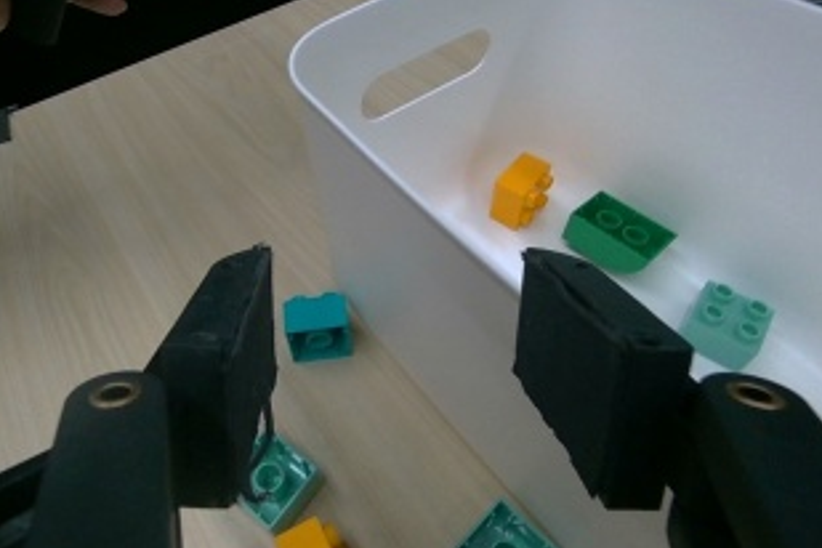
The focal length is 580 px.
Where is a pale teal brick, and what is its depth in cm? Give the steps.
Position in the image: (727, 323)
Opposite edges: (709, 356), (743, 296)
Size in the image = sqrt((743 - 709)^2 + (356 - 296)^2) = 69 px
Real size ≈ 3.5 cm
Depth = focal length * real size / size in the image = 580 * 3.5 / 69 = 29.4 cm
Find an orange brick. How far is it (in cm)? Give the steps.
Position in the image: (520, 187)
Opposite edges: (506, 227), (534, 158)
Size in the image = sqrt((534 - 506)^2 + (227 - 158)^2) = 74 px
Real size ≈ 4.3 cm
Depth = focal length * real size / size in the image = 580 * 4.3 / 74 = 33.7 cm
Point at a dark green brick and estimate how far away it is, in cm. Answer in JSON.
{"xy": [618, 230], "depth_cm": 31.6}
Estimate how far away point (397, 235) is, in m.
0.199
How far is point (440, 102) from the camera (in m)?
0.308
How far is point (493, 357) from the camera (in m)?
0.184
